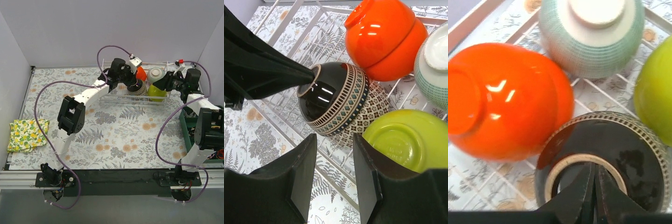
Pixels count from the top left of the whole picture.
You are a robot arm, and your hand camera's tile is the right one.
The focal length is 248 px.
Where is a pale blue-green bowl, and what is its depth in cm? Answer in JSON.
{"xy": [589, 30], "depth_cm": 21.3}
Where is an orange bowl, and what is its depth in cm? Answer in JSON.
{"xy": [494, 102], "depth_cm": 18.3}
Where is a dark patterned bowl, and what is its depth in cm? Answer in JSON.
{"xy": [637, 156], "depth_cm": 15.9}
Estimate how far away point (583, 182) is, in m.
0.109
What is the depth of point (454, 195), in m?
0.276
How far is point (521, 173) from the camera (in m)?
0.283
